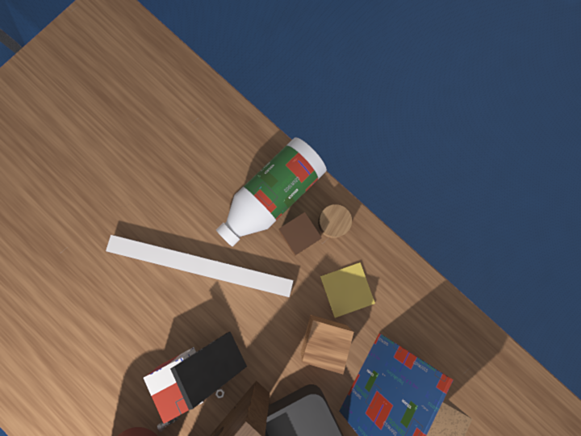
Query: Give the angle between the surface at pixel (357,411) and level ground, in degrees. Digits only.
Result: 69
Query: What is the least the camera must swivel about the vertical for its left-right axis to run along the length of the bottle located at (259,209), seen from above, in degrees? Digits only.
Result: 45
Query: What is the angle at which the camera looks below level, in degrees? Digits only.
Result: 83
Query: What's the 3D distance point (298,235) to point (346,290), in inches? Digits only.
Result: 4
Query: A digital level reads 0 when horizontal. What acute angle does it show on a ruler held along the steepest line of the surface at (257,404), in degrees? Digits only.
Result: 90
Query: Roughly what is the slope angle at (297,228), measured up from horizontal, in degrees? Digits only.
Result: 0
